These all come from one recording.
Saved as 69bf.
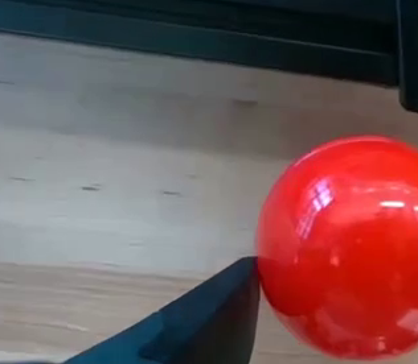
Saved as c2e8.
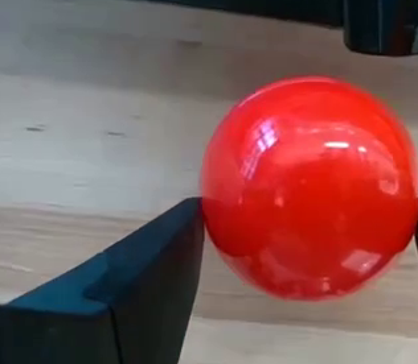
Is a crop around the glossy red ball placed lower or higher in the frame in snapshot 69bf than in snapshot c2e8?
lower

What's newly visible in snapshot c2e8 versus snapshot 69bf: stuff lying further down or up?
down

